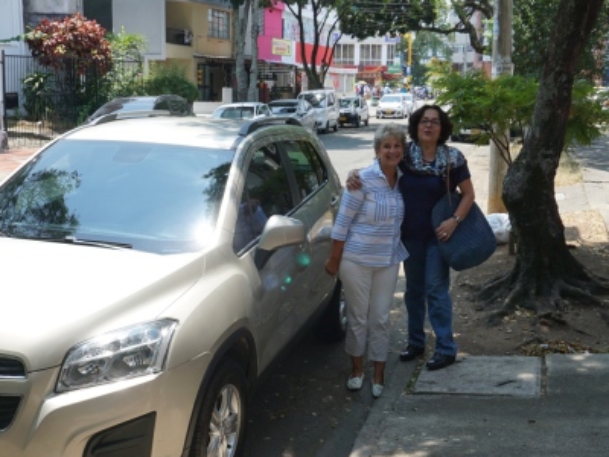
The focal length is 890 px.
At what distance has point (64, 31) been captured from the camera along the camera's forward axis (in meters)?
27.0

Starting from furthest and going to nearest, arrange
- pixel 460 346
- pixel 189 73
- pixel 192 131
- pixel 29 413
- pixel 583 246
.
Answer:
pixel 189 73 > pixel 583 246 > pixel 460 346 > pixel 192 131 > pixel 29 413

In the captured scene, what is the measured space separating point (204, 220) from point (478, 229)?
208 centimetres

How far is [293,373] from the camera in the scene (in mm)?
6317

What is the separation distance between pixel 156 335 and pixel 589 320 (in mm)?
4394

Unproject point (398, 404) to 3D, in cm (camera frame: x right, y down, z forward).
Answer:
(58, 110, 556)

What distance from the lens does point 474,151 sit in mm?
25362

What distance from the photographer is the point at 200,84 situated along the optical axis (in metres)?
47.9

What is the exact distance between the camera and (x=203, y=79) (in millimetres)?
48765

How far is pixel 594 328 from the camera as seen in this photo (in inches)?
274

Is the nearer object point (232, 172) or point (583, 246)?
point (232, 172)

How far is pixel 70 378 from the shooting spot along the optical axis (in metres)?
3.59

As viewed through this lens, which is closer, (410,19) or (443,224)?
(443,224)

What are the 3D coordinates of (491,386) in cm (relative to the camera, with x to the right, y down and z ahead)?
(119, 101, 574)

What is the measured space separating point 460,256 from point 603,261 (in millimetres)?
3910

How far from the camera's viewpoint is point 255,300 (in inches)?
184

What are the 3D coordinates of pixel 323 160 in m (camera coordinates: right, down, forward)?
(0.14, -0.51, 6.82)

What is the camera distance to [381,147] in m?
5.59

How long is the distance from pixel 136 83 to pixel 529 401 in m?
26.6

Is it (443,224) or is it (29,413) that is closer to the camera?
(29,413)

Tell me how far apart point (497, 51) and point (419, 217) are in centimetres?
691

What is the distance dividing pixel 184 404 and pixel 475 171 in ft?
54.5

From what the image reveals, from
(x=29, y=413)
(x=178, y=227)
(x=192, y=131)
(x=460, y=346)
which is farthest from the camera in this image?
(x=460, y=346)
